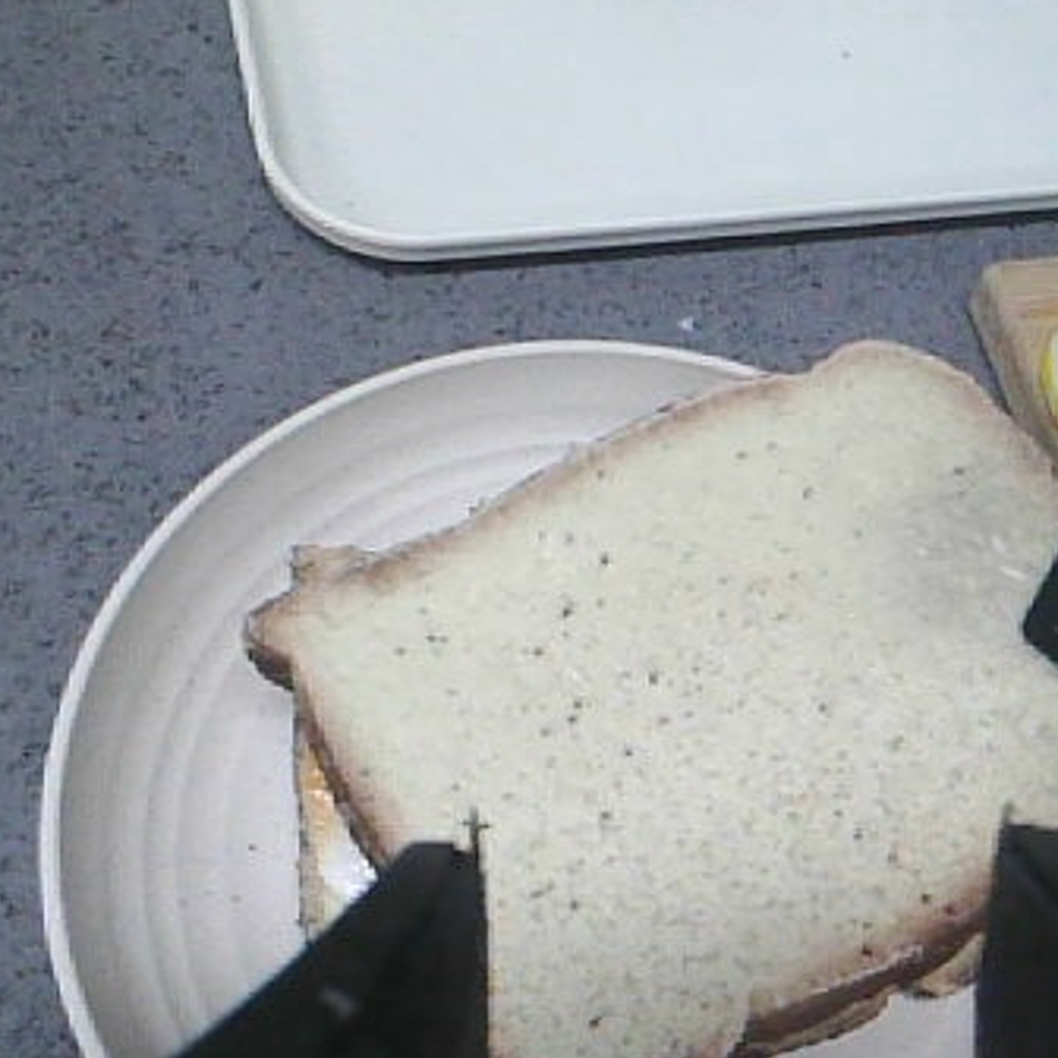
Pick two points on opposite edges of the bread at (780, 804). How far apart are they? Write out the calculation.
Actual size ≈ 10.5 cm
Edges: (599, 446), (879, 999)
Apparent size = sqrt((879 - 599)^2 + (999 - 446)^2) = 620 px
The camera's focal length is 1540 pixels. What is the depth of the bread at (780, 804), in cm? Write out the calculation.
Distance from the camera = focal length * actual size / apparent size = 1540 * 10.5 / 620 = 26.1 cm
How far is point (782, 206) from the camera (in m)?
0.379
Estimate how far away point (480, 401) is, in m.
0.321
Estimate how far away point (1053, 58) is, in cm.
43.7
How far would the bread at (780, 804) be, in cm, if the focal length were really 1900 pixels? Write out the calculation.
Distance from the camera = focal length * actual size / apparent size = 1900 * 10.5 / 620 = 32.2 cm
